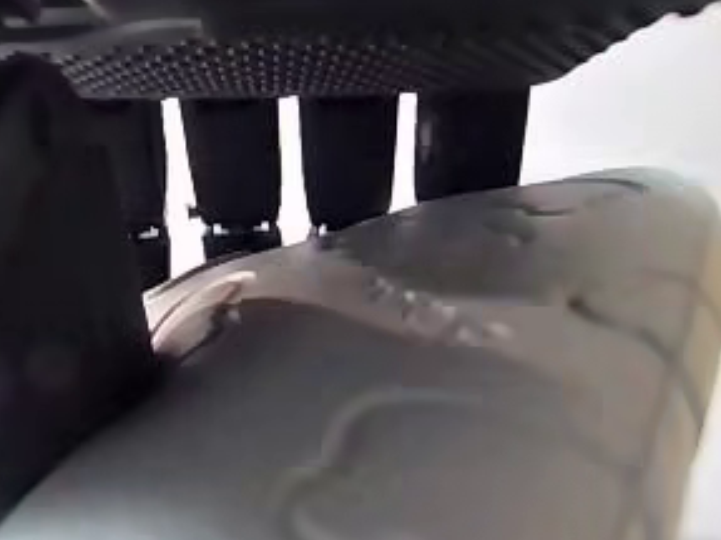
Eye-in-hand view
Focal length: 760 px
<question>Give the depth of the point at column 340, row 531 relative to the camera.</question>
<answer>The depth is 0.053 m.</answer>
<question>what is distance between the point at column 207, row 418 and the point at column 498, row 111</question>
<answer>roughly 0.073 m</answer>
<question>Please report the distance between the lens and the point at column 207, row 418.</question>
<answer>I'd say 0.061 m.</answer>
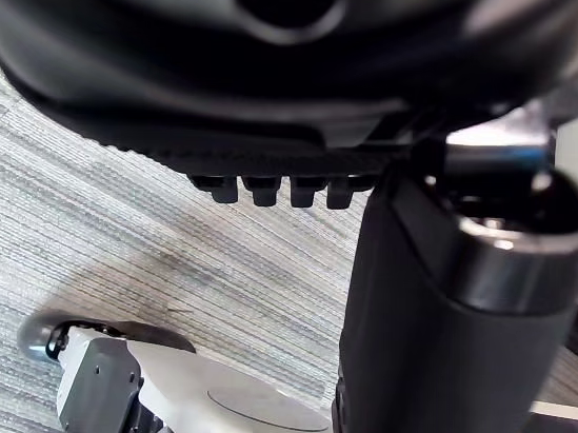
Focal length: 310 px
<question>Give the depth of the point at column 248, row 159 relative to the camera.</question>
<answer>The depth is 0.069 m.</answer>
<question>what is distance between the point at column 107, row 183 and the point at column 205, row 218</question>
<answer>roughly 0.134 m</answer>
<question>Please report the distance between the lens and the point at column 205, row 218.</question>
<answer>I'd say 0.464 m.</answer>
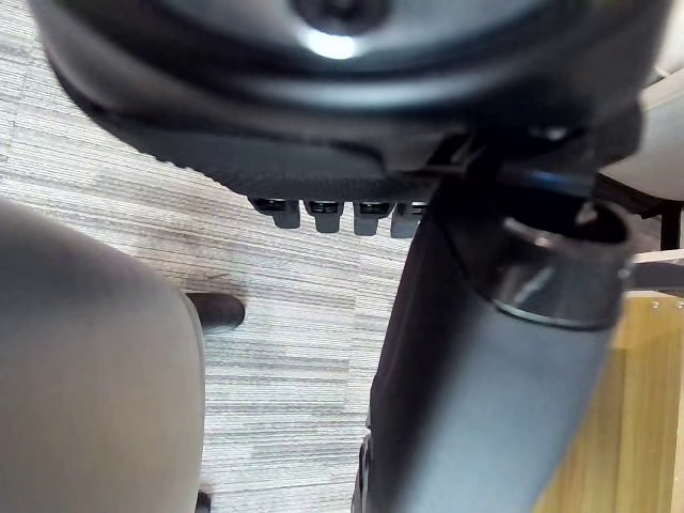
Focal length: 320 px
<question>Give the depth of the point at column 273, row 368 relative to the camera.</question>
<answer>The depth is 0.561 m.</answer>
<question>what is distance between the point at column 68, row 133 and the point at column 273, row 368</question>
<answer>roughly 0.469 m</answer>
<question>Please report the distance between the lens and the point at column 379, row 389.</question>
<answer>I'd say 0.061 m.</answer>
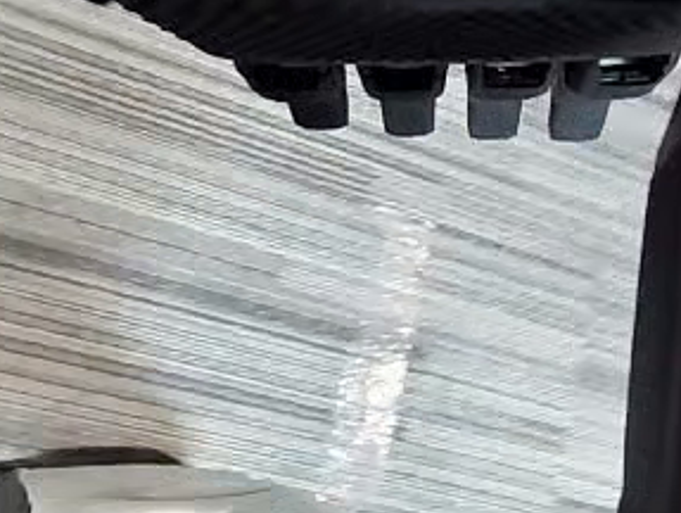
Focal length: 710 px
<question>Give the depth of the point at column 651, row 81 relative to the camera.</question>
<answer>The depth is 0.083 m.</answer>
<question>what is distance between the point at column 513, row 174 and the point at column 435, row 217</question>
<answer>roughly 0.088 m</answer>
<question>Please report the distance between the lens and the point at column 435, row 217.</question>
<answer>I'd say 0.608 m.</answer>
